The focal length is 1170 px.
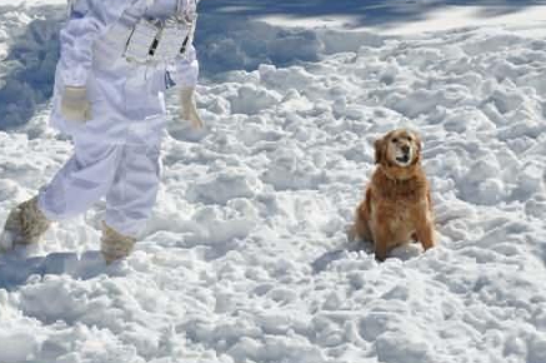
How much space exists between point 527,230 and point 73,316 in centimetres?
232

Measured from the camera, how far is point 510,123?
7.40 meters

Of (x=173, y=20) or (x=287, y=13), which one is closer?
(x=173, y=20)

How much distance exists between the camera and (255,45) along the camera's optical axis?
9420mm

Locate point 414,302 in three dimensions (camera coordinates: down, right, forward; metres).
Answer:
(0.55, 0.64, 5.30)

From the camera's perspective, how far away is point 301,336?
512cm

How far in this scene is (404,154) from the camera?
569cm

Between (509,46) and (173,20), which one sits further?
(509,46)

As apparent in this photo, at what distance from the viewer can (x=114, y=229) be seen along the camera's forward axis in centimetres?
595

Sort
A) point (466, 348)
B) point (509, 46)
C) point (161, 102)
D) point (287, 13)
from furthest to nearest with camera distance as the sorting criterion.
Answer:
point (287, 13)
point (509, 46)
point (161, 102)
point (466, 348)

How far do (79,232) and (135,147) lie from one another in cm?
86

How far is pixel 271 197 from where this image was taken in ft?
22.6

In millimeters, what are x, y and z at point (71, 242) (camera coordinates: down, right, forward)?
(326, -1085, 6418)

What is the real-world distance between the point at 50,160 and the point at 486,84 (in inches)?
117

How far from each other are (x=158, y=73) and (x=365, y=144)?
210 cm

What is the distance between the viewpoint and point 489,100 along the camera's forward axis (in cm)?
775

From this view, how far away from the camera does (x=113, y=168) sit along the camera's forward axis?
5.89 metres

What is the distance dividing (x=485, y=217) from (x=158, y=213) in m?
1.86

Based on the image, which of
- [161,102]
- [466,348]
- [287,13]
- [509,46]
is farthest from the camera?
[287,13]

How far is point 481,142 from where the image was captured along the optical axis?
23.7 ft

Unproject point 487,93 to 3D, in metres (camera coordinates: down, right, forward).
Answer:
(-0.60, 1.45, 7.85)

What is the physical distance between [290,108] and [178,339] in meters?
3.40
